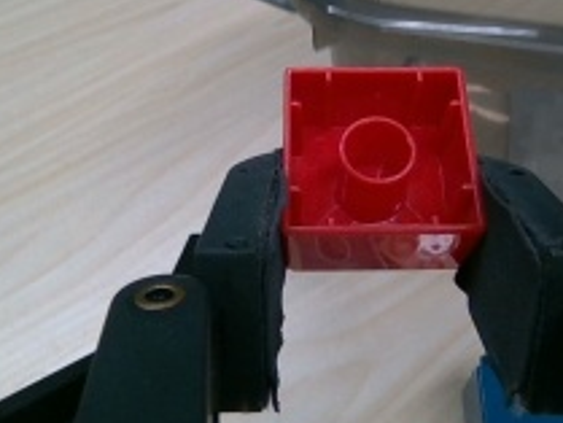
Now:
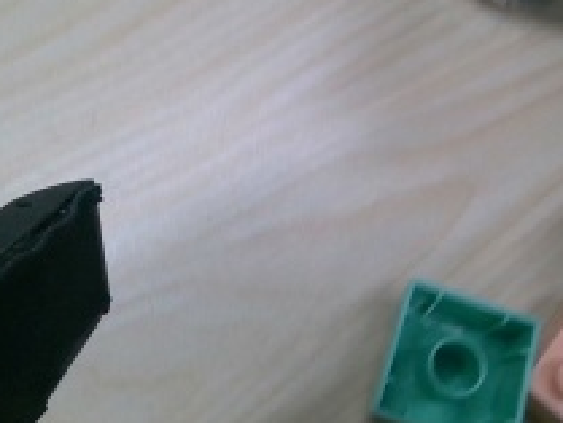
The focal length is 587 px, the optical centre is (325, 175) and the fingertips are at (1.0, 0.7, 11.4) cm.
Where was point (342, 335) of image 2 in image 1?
out of view
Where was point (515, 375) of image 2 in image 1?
out of view
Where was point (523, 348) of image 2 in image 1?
out of view
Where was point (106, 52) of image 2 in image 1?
[95, 275]
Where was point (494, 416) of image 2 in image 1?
out of view
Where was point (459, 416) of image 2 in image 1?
out of view
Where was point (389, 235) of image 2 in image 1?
[305, 409]
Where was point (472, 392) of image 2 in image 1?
out of view
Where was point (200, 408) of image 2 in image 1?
out of view
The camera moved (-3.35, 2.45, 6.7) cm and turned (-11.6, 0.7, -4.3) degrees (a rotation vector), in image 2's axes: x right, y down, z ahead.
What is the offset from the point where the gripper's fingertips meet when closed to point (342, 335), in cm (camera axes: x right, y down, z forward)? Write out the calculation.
In image 1: out of view, so can't triangulate
Depth ≈ 15.6 cm
Right of the camera = (x - centre x) · depth / focal length = (342 - 325) · 15.6 / 587 = 0.5 cm
Down from the camera = (y - centre y) · depth / focal length = (335 - 175) · 15.6 / 587 = 4.3 cm
Offset = (right, down, depth) - fingertips = (0.5, 4.3, 15.6) - (1.0, 0.7, 11.4) = (-0.5, 3.6, 4.2) cm
Between the fingers? no
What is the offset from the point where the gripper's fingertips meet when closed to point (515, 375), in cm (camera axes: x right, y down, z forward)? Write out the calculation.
In image 1: out of view, so can't triangulate
Depth ≈ 13.3 cm
Right of the camera = (x - centre x) · depth / focal length = (515 - 325) · 13.3 / 587 = 4.3 cm
Down from the camera = (y - centre y) · depth / focal length = (375 - 175) · 13.3 / 587 = 4.5 cm
Offset = (right, down, depth) - fingertips = (4.3, 4.5, 13.3) - (1.0, 0.7, 11.4) = (3.3, 3.8, 1.9) cm
Between the fingers? no
